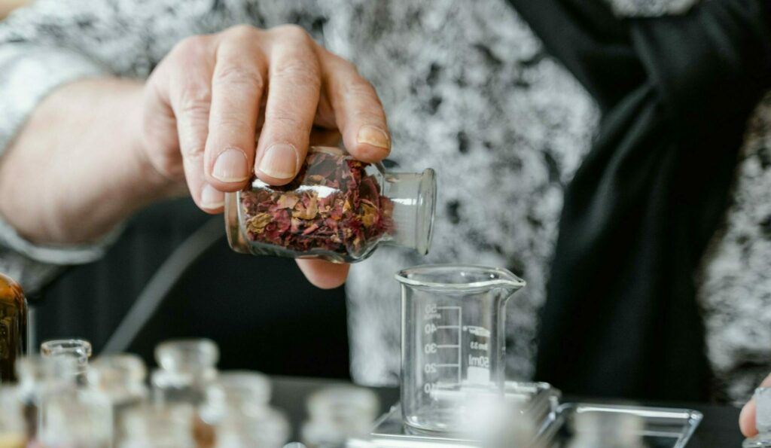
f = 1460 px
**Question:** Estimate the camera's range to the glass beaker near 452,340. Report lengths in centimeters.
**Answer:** About 56cm.

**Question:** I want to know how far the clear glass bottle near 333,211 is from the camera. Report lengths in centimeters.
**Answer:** About 53cm.

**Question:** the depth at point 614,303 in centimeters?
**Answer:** About 71cm.

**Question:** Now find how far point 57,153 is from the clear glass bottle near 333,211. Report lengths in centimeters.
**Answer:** About 25cm.

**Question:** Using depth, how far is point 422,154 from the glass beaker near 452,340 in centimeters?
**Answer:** About 21cm.

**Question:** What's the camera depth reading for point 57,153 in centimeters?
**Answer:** About 74cm.

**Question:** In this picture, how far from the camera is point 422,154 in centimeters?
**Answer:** About 76cm.

